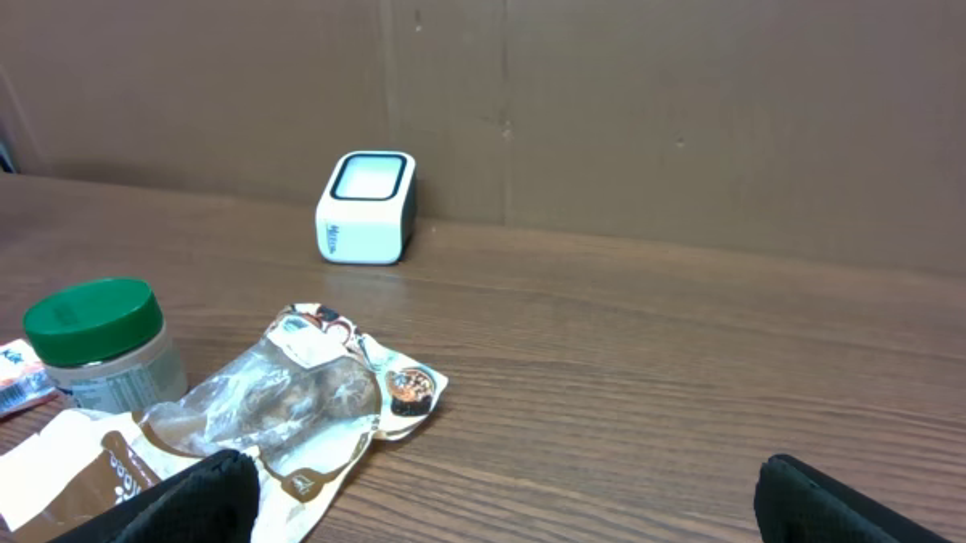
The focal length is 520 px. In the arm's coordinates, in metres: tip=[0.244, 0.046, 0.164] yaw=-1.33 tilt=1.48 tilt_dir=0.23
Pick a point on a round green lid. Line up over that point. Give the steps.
Round green lid: at (98, 318)
Going straight down, the gripper lands: below the image
Offset right in the image ≈ -0.239 m
Offset up in the image ≈ 0.187 m
Image right, in the arm's axes = (cos(yaw), sin(yaw)) = (cos(-1.33), sin(-1.33)) = (0.238, -0.971)
Image up, in the arm's axes = (-sin(yaw), cos(yaw)) = (0.971, 0.238)
Move = offset right * image right + offset up * image up = -0.239 * (0.238, -0.971) + 0.187 * (0.971, 0.238) = (0.125, 0.277) m
Target = tip + move = (0.244, 0.046) + (0.125, 0.277) = (0.369, 0.323) m
Length of the move = sqrt(0.125^2 + 0.277^2) = 0.304 m
Lined up before the move (within 0.02 m)? 0.304 >= 0.02, so no
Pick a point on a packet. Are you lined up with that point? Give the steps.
Packet: at (319, 392)
Going straight down, the gripper lands: below the image
Offset right in the image ≈ -0.117 m
Offset up in the image ≈ 0.185 m
Image right, in the arm's axes = (cos(yaw), sin(yaw)) = (cos(-1.33), sin(-1.33)) = (0.238, -0.971)
Image up, in the arm's axes = (-sin(yaw), cos(yaw)) = (0.971, 0.238)
Move = offset right * image right + offset up * image up = -0.117 * (0.238, -0.971) + 0.185 * (0.971, 0.238) = (0.152, 0.158) m
Target = tip + move = (0.244, 0.046) + (0.152, 0.158) = (0.396, 0.204) m
Length of the move = sqrt(0.152^2 + 0.158^2) = 0.219 m
Lined up (within 0.02 m)? 0.219 >= 0.02, so no
